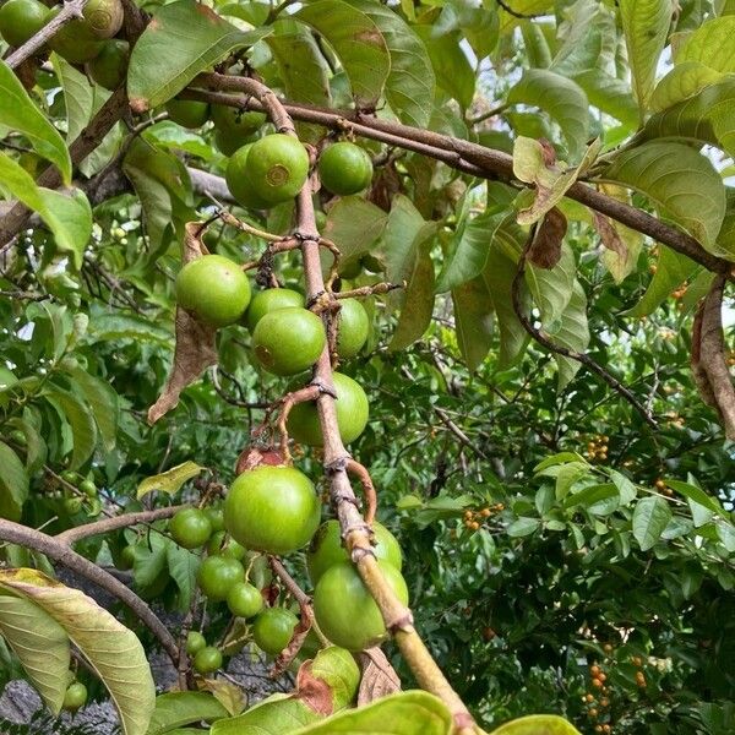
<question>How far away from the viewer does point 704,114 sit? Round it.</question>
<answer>25 in</answer>
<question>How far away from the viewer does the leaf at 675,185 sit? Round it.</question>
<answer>26 in</answer>
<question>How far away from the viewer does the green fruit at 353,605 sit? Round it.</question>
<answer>19 in</answer>
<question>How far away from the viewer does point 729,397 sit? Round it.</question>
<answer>25 in</answer>
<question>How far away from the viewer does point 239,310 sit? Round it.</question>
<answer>25 in</answer>
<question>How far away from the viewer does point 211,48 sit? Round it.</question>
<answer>27 in</answer>
